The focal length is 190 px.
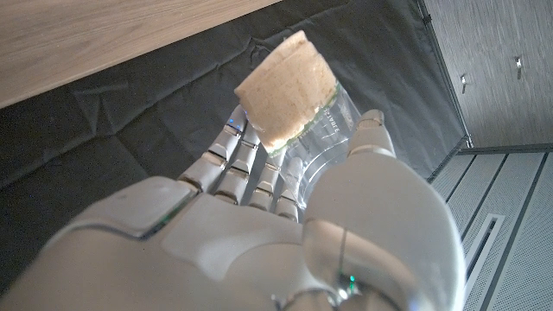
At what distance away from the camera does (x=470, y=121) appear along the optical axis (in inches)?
69.22

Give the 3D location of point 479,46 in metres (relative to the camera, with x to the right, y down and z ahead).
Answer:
(1.524, -0.820, 1.468)

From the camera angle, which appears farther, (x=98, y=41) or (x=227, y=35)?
(x=227, y=35)

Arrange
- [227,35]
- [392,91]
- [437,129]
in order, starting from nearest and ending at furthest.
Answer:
[227,35] < [392,91] < [437,129]

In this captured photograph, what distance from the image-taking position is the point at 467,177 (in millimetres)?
1681

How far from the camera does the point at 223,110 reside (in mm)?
506

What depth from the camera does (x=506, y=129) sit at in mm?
1608

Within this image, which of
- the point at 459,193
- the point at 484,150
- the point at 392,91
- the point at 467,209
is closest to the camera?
the point at 392,91

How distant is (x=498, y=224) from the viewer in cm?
125.1

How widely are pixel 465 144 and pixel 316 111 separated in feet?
4.126

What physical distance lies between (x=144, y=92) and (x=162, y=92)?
34 mm

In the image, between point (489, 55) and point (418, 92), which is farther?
point (489, 55)

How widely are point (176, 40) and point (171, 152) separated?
241 millimetres

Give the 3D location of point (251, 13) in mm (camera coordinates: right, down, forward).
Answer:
(-79, -380, 530)

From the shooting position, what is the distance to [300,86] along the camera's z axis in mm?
107

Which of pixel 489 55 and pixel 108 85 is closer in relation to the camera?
pixel 108 85

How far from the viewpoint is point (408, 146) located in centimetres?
80.7

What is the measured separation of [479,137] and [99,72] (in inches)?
103.07

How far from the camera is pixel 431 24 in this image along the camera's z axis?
2.798 ft

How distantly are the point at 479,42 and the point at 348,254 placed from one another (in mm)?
2226

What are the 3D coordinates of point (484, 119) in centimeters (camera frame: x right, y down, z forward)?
(178.9, -34.4, 167.9)

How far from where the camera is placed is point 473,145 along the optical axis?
72.94 inches

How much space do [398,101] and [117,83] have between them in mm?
918
